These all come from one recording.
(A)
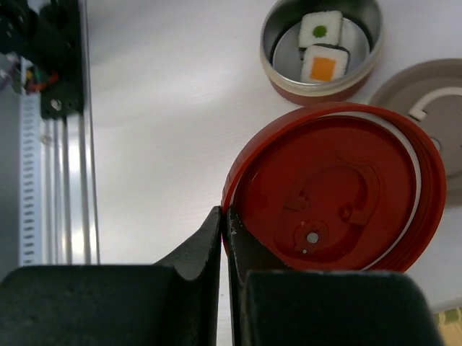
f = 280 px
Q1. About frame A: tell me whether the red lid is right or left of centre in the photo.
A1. Right.

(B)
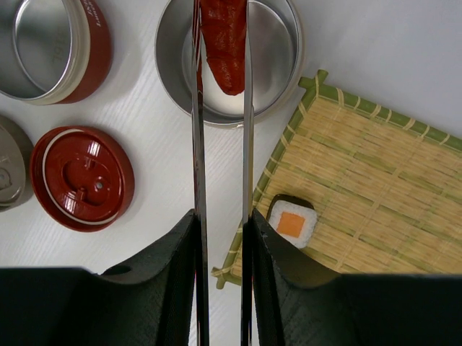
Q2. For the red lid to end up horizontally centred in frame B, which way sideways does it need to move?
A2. Right.

